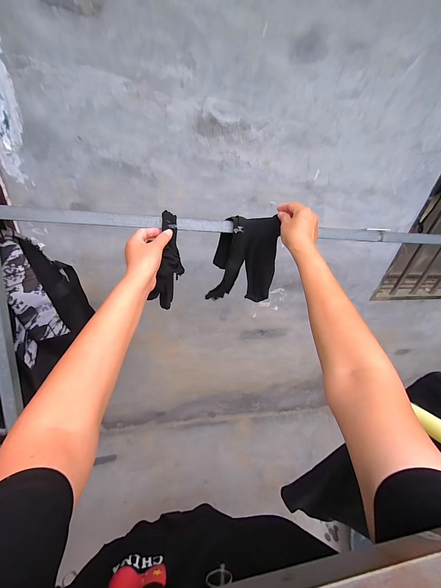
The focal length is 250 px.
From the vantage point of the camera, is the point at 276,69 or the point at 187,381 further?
the point at 187,381

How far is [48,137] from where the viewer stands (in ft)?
1.991

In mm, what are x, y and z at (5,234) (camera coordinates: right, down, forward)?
(-422, -116, 493)

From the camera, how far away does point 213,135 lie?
0.666 meters

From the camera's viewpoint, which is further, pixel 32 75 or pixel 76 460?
pixel 32 75

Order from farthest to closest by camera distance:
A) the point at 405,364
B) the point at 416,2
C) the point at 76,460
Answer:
the point at 405,364 > the point at 416,2 > the point at 76,460

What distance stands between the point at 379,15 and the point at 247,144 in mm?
392

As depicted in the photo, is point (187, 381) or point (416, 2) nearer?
point (416, 2)

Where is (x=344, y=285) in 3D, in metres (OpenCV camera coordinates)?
(0.520, -0.038, 1.054)

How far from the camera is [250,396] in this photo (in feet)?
4.725

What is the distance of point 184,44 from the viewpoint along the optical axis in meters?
0.555

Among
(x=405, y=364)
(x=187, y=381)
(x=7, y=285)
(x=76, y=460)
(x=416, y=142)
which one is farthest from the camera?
(x=405, y=364)

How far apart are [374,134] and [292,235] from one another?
551 mm

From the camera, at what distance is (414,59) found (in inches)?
25.47

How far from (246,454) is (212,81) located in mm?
1661

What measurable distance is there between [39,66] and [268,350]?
46.81 inches

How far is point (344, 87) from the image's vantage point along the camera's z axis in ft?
2.145

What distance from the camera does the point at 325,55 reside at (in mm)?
613

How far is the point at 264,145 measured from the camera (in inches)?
27.62

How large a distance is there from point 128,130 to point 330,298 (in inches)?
24.71

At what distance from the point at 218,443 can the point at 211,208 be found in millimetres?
1322

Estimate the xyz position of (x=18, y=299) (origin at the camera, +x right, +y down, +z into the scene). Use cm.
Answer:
(-43.6, 1.2, 54.2)

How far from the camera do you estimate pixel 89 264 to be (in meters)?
0.810
